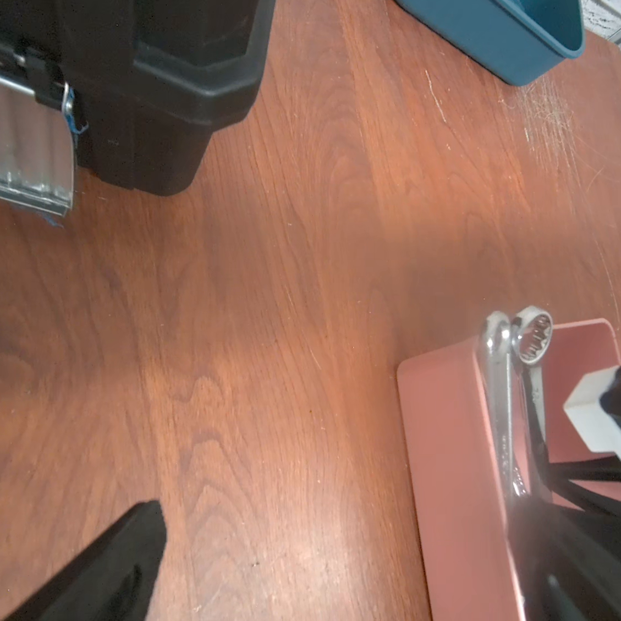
Prompt: What depth would a depth sensor at the camera report for the blue tub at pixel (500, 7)?
Response: ~34 centimeters.

Prompt: Is the blue tub located at the right of the gripper, in this picture? Answer yes or no.
Response: Yes.

Prompt: How far do you have to raise or lower the gripper, in its own frame, to point straight at the blue tub?
Response: Up 16 centimeters.

